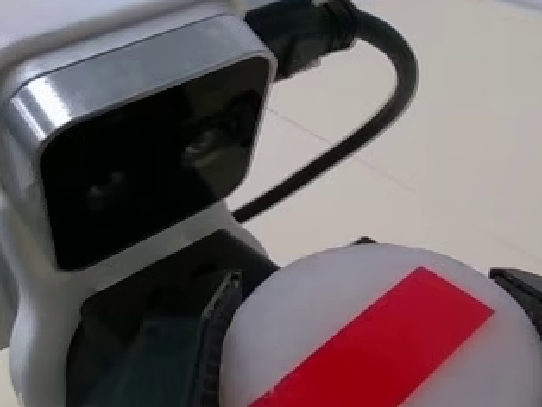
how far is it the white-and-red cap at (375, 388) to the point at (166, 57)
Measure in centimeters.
6.0 cm.
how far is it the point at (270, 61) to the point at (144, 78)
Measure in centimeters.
2.2 cm.
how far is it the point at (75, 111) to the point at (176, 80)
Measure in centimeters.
1.6 cm.
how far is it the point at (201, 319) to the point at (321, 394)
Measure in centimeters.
1.6 cm.
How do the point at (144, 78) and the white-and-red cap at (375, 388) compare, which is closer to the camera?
The white-and-red cap at (375, 388).
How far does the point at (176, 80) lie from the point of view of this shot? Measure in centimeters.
10.3 cm.
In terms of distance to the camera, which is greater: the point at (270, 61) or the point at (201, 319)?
The point at (270, 61).
